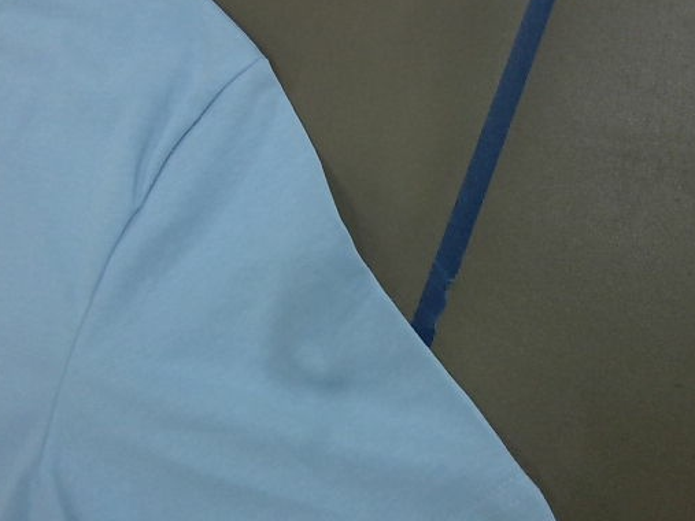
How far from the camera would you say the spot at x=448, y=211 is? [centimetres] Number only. 24.7
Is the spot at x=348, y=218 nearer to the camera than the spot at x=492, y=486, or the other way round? spot at x=492, y=486
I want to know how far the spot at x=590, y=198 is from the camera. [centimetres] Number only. 23.6
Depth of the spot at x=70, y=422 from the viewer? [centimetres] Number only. 25.9
